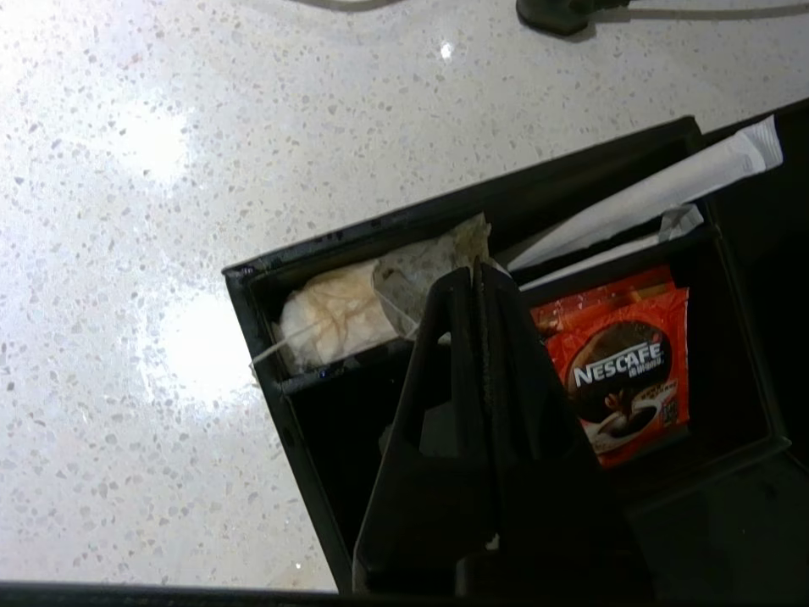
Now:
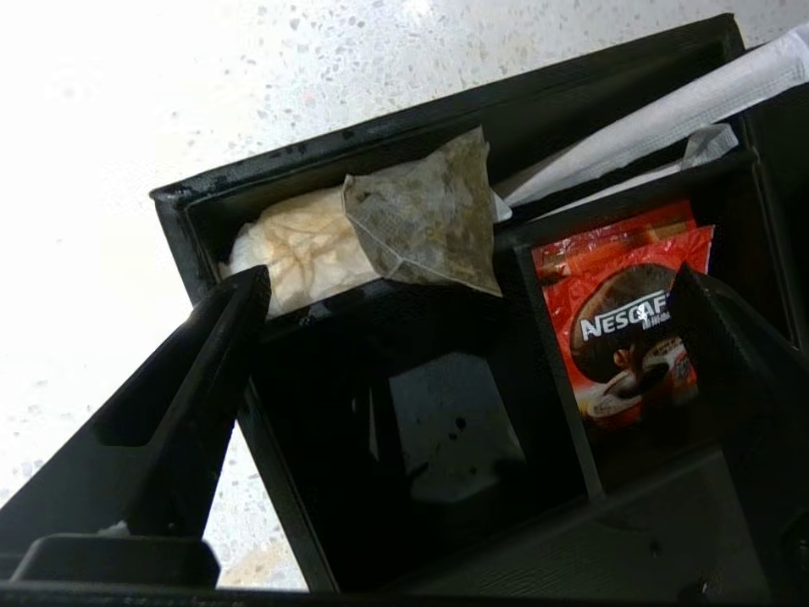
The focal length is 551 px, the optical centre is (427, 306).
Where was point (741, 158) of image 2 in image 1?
[706, 234]
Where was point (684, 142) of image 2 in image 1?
[658, 219]
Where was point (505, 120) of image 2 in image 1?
[504, 205]
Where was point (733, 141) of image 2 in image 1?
[699, 218]
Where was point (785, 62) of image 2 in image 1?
[736, 157]
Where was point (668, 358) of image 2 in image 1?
[655, 401]
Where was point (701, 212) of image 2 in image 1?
[679, 275]
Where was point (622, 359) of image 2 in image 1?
[612, 402]
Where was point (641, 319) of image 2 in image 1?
[628, 367]
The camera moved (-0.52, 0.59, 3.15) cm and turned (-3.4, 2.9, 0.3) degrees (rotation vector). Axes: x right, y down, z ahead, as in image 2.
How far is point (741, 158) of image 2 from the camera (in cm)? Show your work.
Same point in image 1: (706, 234)
Lens distortion: small
Without the rotation = (706, 234) rotated by (3.4, -2.9, -0.3) degrees = (674, 201)
Parallax in x = 674 − 741 = -67 px
Pixels from centre = 674 − 427 = 247 px
Depth = (focal length × move right − pixels from centre × move ahead) / parallax = (551 × (-0.52) − 247 × 3.15) / (-67) = (-286.52 − 778.05) / (-67) = -1064.57 / (-67) = 15.9 cm
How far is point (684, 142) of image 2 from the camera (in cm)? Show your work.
Same point in image 1: (658, 219)
Lens distortion: small
Without the rotation = (658, 219) rotated by (3.4, -2.9, -0.3) degrees = (628, 186)
Parallax in x = 628 − 684 = -56 px
Pixels from centre = 628 − 427 = 201 px
Depth = (focal length × move right − pixels from centre × move ahead) / parallax = (551 × (-0.52) − 201 × 3.15) / (-56) = (-286.52 − 633.15) / (-56) = -919.67 / (-56) = 16.4 cm
